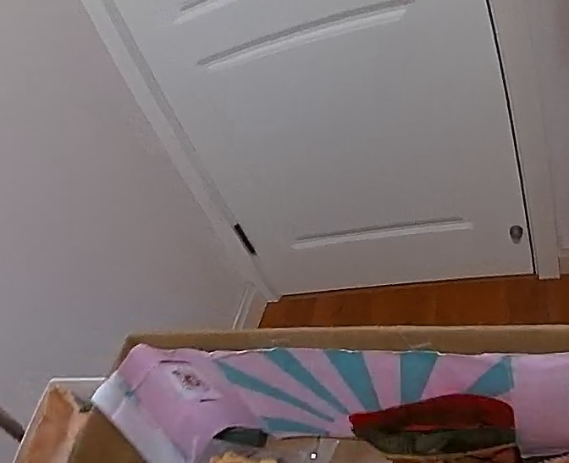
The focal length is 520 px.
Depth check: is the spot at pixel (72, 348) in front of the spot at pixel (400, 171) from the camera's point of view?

yes

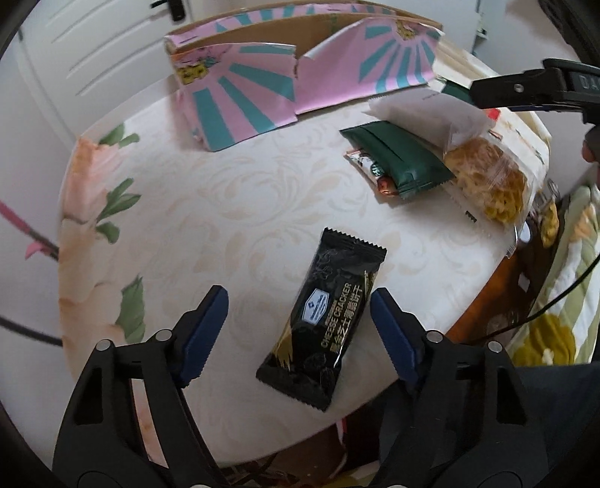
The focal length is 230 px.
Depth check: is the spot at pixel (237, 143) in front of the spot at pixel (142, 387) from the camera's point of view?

no

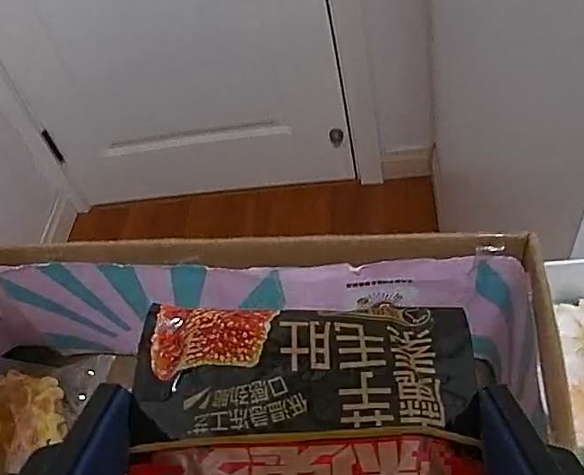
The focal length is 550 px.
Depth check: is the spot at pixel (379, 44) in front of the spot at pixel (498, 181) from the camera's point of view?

no

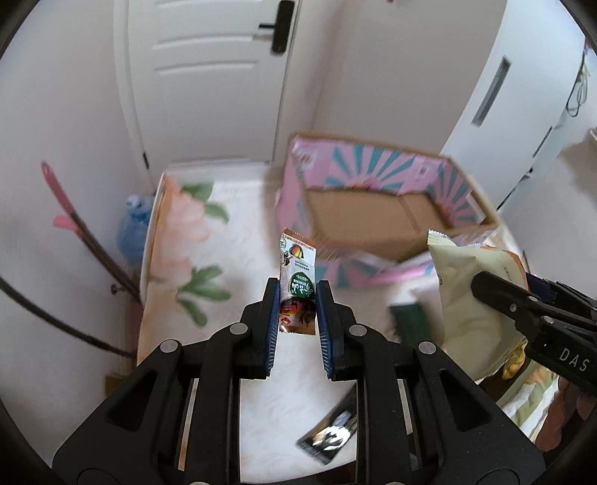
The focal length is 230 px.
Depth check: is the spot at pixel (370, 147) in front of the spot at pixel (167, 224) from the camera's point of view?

no

